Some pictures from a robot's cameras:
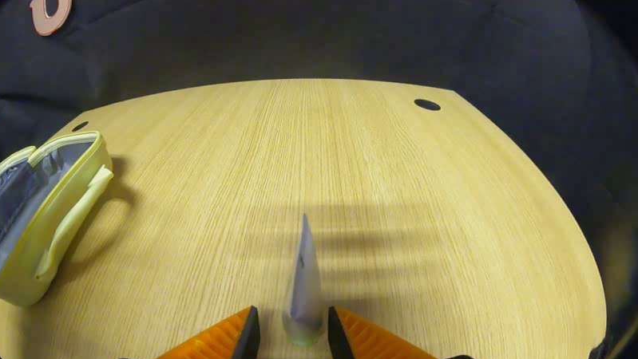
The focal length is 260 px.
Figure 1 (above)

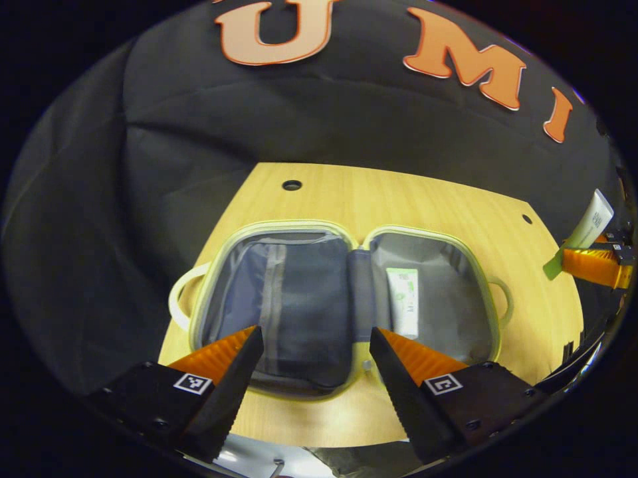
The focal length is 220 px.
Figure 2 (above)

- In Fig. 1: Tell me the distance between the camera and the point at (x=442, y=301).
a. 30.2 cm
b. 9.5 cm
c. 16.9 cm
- c
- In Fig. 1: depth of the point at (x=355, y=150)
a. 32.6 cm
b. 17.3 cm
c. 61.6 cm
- a
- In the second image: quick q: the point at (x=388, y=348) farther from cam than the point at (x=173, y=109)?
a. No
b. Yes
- a
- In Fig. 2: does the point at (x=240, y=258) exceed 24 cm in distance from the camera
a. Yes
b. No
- a
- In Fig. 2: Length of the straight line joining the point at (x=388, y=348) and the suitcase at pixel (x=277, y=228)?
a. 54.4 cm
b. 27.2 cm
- b
